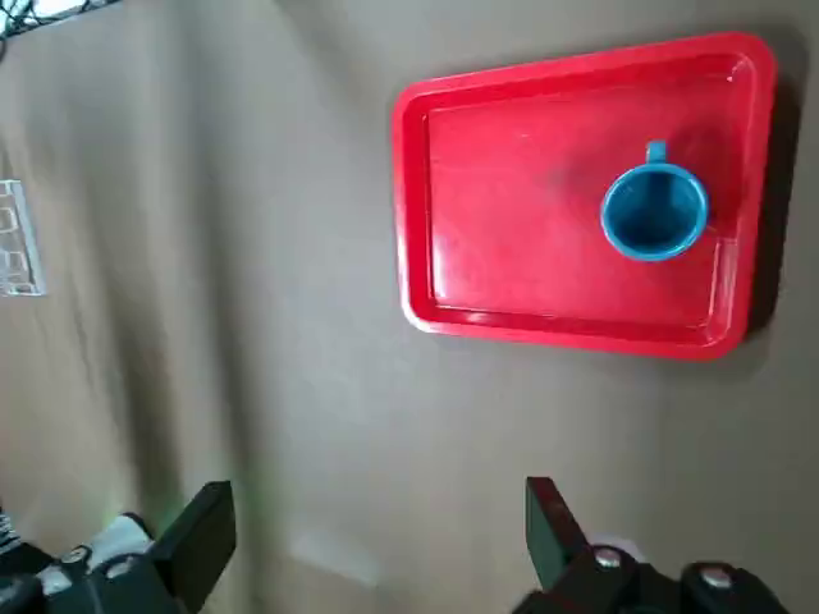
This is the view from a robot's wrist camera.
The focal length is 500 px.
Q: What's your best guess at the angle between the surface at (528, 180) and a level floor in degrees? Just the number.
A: 1
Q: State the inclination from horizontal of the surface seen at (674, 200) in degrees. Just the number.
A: 3
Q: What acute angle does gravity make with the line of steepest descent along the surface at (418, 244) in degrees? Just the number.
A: 29
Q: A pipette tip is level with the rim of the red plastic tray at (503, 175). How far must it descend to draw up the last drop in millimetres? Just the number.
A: 31
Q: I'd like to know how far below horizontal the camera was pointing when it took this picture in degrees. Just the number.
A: 58
